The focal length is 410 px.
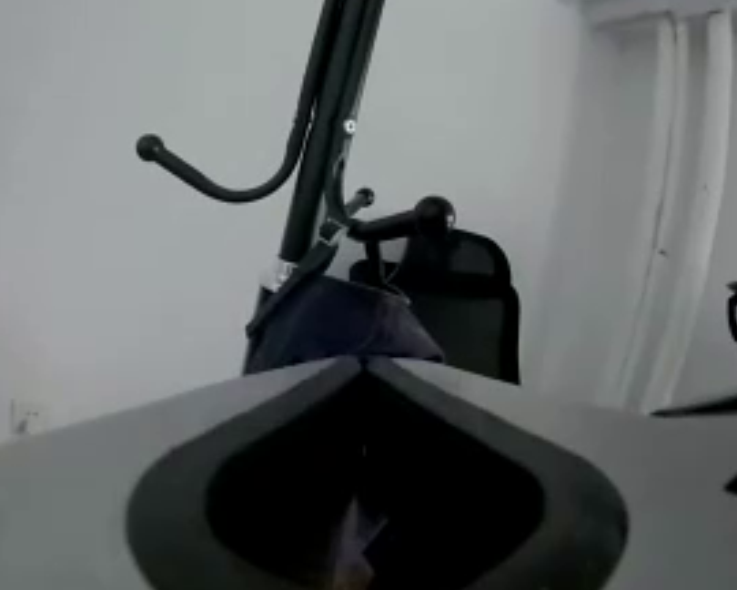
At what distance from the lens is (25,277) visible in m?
0.706

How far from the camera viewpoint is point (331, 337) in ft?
0.684

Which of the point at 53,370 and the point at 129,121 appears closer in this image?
the point at 129,121

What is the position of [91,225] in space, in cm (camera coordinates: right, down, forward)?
(-56.2, -11.0, 74.0)

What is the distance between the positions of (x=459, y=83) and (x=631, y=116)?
85.4cm

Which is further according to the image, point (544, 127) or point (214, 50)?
point (544, 127)

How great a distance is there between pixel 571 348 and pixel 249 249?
1283 mm

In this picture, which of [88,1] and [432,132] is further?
[432,132]

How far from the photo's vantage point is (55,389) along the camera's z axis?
31.60 inches

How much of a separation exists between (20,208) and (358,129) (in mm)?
781

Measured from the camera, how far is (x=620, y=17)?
1233 mm

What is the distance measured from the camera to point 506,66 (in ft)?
3.779

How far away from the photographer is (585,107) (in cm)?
141.5

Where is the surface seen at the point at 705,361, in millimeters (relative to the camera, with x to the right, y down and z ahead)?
(1069, 284, 1176)

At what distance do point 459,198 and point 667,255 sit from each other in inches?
29.80

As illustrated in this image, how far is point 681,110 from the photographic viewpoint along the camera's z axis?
115.6 cm

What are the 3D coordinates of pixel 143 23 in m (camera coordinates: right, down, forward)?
(-0.471, -0.524, 0.644)

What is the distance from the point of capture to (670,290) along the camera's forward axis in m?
1.242

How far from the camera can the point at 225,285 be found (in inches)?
36.36

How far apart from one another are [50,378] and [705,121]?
198.9cm

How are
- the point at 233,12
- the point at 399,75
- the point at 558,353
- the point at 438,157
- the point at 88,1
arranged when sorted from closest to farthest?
the point at 88,1
the point at 233,12
the point at 399,75
the point at 438,157
the point at 558,353

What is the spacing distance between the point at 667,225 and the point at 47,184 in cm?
174.2

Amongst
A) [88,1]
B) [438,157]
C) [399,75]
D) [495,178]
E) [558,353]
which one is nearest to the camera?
[88,1]
